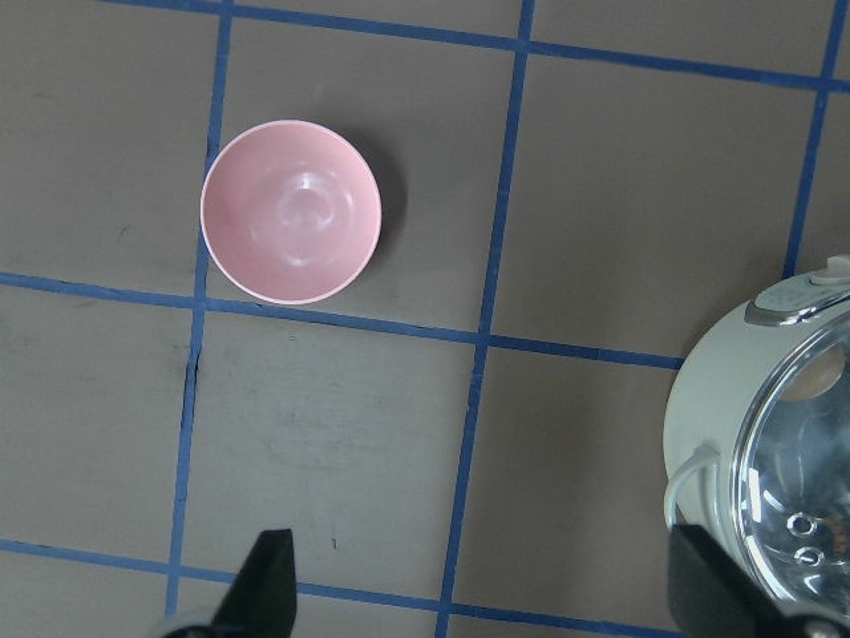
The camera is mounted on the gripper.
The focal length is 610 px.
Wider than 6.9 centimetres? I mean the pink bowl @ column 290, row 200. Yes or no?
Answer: Yes.
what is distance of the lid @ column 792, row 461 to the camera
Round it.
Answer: Approximately 47 centimetres.
